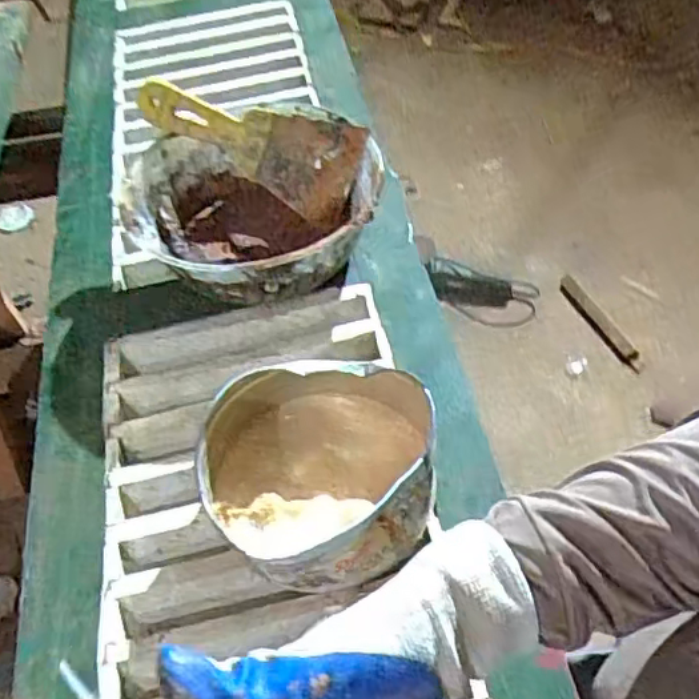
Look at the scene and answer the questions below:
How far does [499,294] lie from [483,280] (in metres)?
0.053

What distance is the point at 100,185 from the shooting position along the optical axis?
2.444 feet

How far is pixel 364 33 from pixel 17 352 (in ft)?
5.240

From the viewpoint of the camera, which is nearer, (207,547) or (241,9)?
(207,547)

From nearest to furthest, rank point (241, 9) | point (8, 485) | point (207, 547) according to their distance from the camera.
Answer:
point (207, 547)
point (241, 9)
point (8, 485)

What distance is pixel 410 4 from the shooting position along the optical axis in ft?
8.388

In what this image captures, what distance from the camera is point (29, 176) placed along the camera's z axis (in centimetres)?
119.0

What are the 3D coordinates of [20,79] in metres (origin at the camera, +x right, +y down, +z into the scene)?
(-0.516, -0.424, 1.189)

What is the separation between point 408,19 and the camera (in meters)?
2.598

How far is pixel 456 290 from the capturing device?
1767mm

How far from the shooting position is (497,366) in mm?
1621

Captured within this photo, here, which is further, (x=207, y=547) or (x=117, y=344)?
(x=117, y=344)

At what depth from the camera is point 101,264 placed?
67.6 centimetres

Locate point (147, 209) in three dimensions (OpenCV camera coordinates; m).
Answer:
(-0.171, -0.118, 0.637)

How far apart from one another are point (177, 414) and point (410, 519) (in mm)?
205

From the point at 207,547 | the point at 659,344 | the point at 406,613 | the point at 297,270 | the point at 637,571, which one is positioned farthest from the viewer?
the point at 659,344

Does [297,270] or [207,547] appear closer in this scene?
[207,547]

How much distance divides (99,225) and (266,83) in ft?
0.877

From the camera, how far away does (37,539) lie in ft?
1.683

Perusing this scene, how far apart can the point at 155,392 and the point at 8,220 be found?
1451 millimetres

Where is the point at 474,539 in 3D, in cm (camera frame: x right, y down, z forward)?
(5.5, 8.3, 32.3)

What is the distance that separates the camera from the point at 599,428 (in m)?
1.638

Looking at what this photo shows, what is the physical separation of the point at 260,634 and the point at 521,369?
4.162 ft
